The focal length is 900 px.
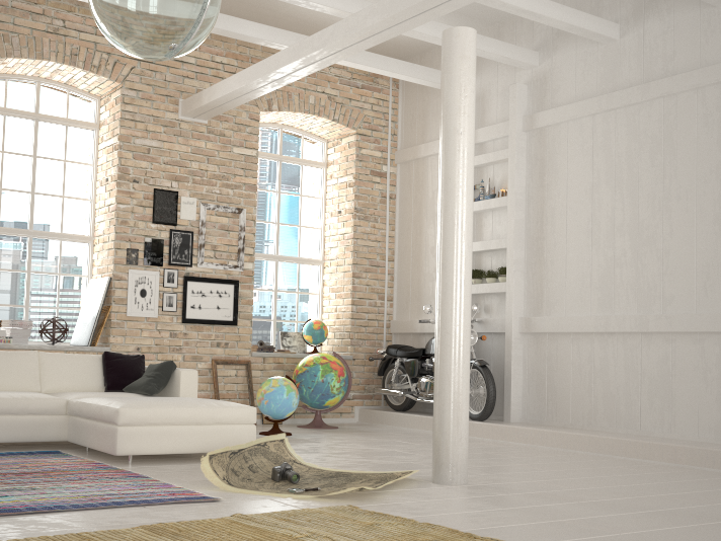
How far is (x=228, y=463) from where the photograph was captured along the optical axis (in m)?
5.69

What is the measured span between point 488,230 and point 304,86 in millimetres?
2902

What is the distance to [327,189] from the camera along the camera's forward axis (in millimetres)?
12116

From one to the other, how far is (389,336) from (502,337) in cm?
194

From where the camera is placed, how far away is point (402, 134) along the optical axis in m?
12.1

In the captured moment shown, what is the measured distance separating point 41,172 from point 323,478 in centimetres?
566

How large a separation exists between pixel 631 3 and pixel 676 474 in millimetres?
4752

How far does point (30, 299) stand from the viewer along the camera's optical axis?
9.72 metres

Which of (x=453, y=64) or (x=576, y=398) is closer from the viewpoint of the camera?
(x=453, y=64)

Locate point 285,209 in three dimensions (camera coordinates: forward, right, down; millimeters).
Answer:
(11790, -992, -799)

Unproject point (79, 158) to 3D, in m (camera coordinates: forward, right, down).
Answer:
(10.16, -3.21, -1.28)

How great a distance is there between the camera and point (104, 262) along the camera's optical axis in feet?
32.2

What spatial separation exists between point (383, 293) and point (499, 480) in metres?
5.62

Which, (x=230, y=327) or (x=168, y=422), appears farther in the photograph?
(x=230, y=327)

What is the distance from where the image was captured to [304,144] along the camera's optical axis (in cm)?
1203

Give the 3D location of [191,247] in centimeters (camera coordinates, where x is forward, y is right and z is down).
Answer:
(1016, -192, -26)

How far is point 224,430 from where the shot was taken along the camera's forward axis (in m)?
6.75

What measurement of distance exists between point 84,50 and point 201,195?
2009 mm

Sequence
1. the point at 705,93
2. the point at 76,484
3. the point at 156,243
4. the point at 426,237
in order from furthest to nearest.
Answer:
the point at 426,237 > the point at 156,243 > the point at 705,93 > the point at 76,484

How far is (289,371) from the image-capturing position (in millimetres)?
10866

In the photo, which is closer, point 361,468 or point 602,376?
point 361,468

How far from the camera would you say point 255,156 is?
10.8 m

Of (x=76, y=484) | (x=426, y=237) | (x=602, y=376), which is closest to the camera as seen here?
(x=76, y=484)
